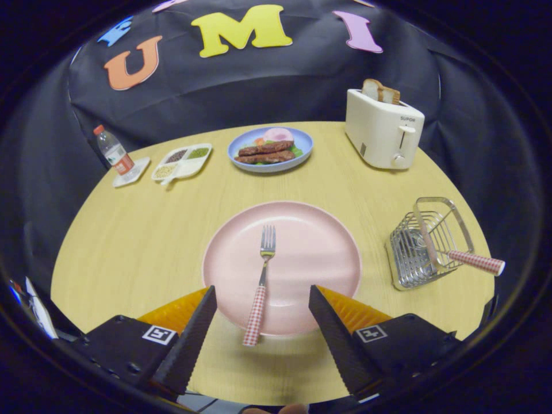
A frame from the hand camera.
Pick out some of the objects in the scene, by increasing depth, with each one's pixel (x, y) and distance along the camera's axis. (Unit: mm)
1. pink plate: [313, 246], 246 mm
2. fork with checkered handle: [268, 242], 260 mm
3. bread slice: [372, 88], 266 mm
4. white toaster: [384, 135], 277 mm
5. grilled meat: [285, 155], 357 mm
6. grilled meat: [273, 147], 377 mm
7. blue plate: [303, 141], 436 mm
8. white divided sauce dish: [194, 156], 442 mm
9. small white tray: [140, 165], 484 mm

